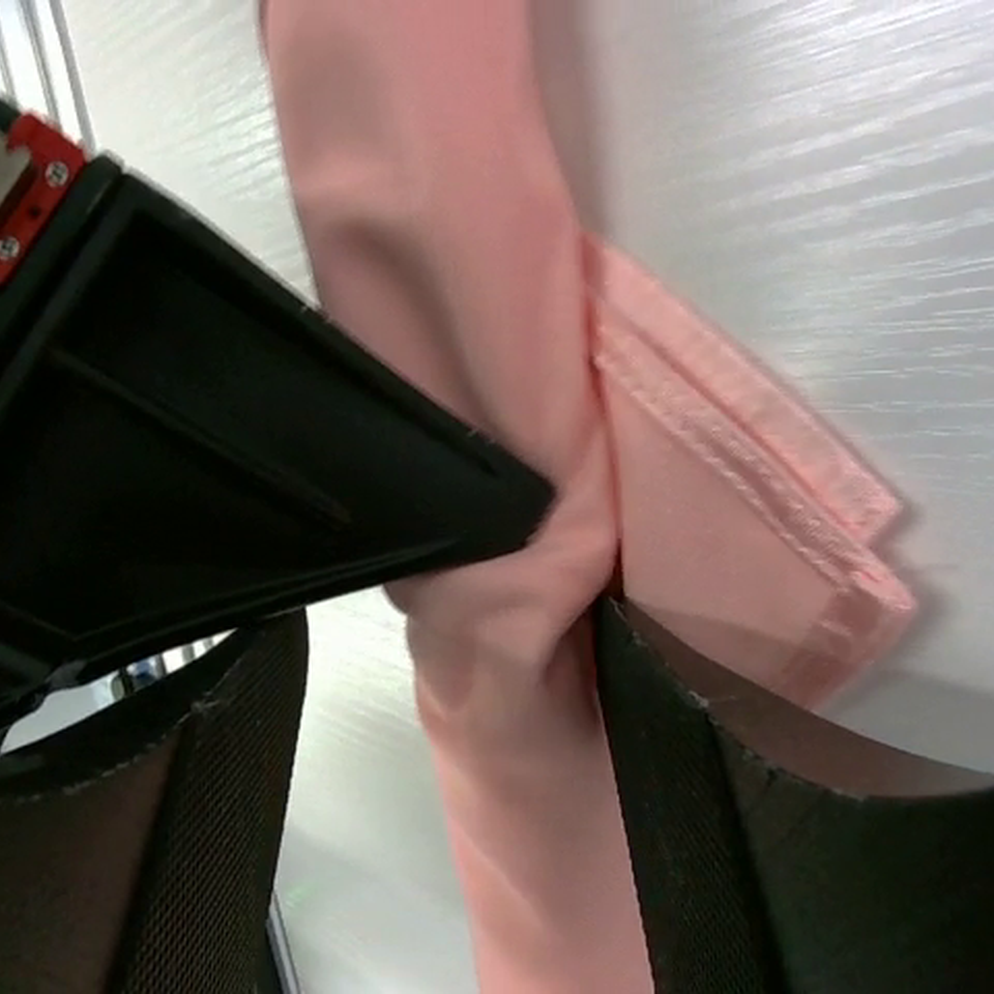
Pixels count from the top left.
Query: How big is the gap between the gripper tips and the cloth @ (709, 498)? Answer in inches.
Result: Around 2.0 inches to the cloth.
